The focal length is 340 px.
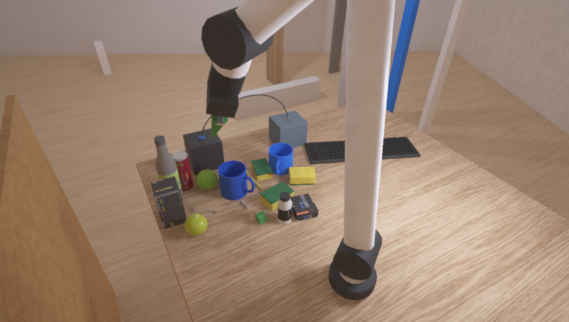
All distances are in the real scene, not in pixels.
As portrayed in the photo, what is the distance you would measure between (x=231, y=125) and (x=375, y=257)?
215.6 centimetres

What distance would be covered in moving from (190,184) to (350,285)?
23.98 inches

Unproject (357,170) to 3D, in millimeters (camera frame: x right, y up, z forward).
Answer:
(137, -17, 639)

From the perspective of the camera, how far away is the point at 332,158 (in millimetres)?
1276

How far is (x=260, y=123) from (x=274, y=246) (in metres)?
1.93

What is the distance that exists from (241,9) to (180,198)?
0.59m

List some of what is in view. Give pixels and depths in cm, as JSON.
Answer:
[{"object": "cube", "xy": [261, 217], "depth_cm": 101.4}, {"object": "can", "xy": [183, 170], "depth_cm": 108.4}, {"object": "mug", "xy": [280, 162], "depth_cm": 118.0}, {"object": "box", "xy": [303, 207], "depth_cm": 104.7}]

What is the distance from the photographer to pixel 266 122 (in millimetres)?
2822

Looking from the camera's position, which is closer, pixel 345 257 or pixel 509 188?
pixel 345 257

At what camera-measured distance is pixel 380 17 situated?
48.4 centimetres

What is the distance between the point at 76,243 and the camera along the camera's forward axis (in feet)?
3.66

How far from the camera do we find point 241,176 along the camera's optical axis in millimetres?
1065

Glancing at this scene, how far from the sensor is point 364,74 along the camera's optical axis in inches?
20.98

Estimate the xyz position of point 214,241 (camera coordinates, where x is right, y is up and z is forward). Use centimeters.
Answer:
(-20.1, -23.2, 97.1)

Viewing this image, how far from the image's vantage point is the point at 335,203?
3.624 ft

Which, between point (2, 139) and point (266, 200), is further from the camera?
point (266, 200)

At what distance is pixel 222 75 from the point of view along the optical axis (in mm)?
640
